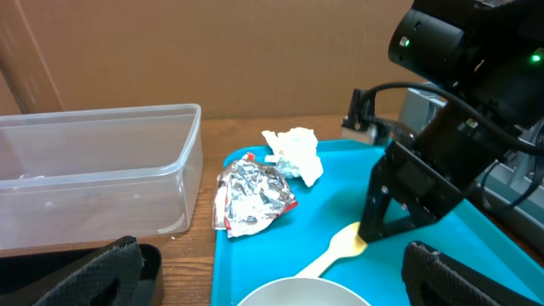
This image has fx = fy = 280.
> Width across the crinkled silver-and-red foil wrapper at [253, 199], please. Answer in millimetres. A rough figure will do. Return JSON.
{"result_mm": 93}
> For the log: distance between the teal tray at [263, 257] and the crinkled silver-and-red foil wrapper at [253, 199]? Answer in millimetres. A rough figure will do. Return JSON.
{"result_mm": 65}
> Give me the range from the camera to the teal tray at [263, 257]. Answer in millimetres. A rough figure will do. Return JSON.
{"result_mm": 290}
